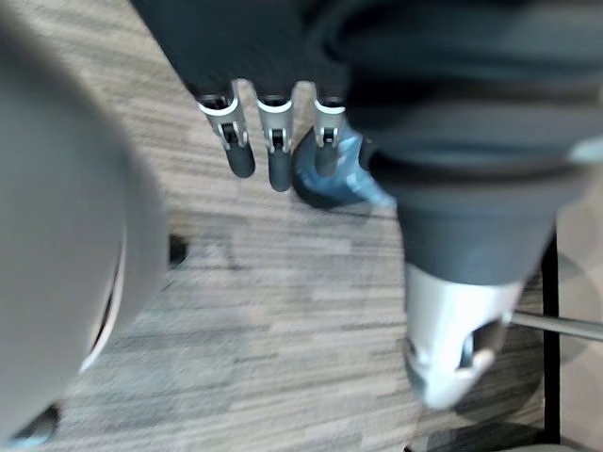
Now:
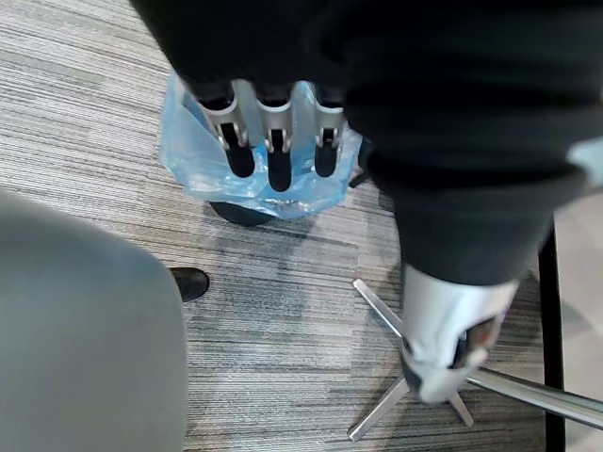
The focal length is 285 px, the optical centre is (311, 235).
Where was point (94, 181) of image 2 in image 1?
[186, 180]
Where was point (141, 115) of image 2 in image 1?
hidden
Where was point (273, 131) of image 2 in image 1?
on the gripper
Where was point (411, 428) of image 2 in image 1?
hidden
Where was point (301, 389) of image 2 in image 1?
[365, 340]
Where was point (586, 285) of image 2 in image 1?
[573, 239]
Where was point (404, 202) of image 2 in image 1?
on the gripper
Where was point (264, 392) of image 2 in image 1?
[340, 345]
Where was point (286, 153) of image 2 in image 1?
on the gripper
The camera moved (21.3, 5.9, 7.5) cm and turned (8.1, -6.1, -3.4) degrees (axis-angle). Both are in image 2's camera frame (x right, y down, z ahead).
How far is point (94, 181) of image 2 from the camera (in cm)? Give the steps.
Same point in image 1: (186, 180)
Lens distortion: small
Corrected for the turn = (186, 180) rotated by (-8.1, 6.1, 3.4) degrees = (225, 216)
Parallax in x = 225 - 94 = 131 px
Pixels from centre = 225 - 311 = -86 px
Depth = (focal length · move right - pixels from centre · move ahead) / parallax = (285 · 21.3 - (-86) · 7.5) / 131 = (6070.5 - (-645)) / 131 = 6715.5 / 131 = 51.3 cm
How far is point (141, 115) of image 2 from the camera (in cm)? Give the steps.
Same point in image 1: hidden, so can't triangulate
Depth by eye ≈ 56.0 cm
